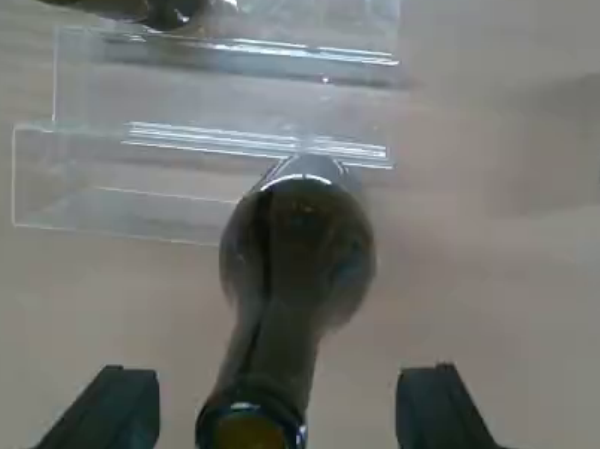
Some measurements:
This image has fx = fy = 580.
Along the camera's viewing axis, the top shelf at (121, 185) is 590 mm out.
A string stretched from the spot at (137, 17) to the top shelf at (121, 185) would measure 216 mm.
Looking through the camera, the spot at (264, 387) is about 152 mm away.
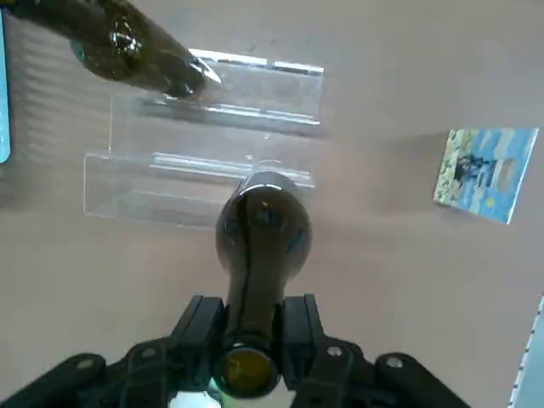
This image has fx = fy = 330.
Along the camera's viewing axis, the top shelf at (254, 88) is 524 mm out.
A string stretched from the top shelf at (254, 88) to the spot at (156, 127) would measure 172 mm.
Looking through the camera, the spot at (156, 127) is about 536 mm away.
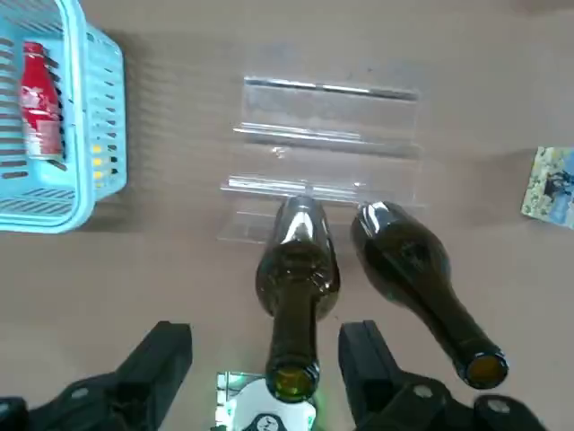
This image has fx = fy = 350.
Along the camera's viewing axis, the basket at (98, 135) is 509 mm out.
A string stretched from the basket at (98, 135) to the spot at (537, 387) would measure 937 mm.
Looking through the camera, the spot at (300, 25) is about 563 mm away.
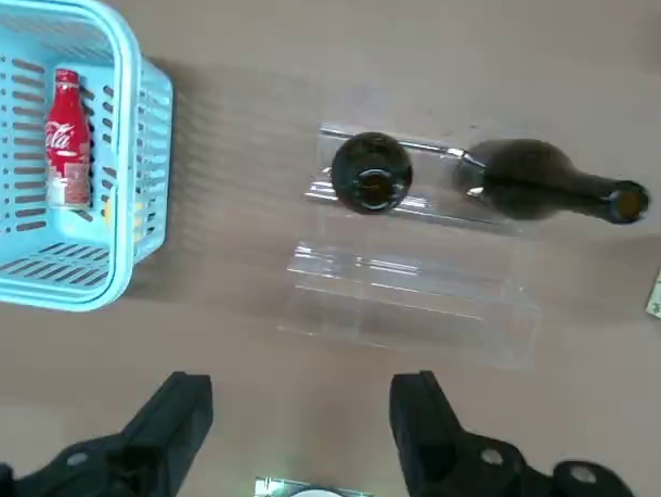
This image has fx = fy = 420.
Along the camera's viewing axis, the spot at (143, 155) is 502 mm out.
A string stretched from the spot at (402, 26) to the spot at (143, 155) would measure 370 mm.
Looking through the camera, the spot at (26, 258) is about 540 mm away.
